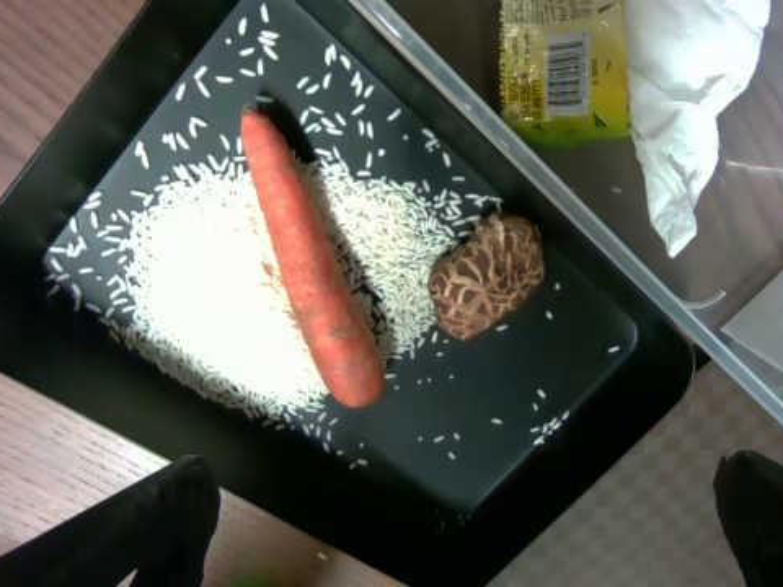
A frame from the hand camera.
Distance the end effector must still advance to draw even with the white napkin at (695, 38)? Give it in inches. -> 6.8
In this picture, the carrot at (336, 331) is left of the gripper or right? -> left
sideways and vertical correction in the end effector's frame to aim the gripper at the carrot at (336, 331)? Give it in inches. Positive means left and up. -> [+2.2, -1.7]
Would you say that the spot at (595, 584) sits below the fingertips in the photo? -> yes
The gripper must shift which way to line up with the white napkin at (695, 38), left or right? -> right
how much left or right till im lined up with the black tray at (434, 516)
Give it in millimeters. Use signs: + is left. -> +19
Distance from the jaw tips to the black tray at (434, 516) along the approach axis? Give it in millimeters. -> 150
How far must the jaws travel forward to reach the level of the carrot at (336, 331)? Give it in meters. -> 0.127
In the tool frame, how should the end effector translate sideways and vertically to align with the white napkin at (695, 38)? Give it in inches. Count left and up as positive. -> [-3.7, +2.8]
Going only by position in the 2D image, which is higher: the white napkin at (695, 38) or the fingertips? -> the white napkin at (695, 38)
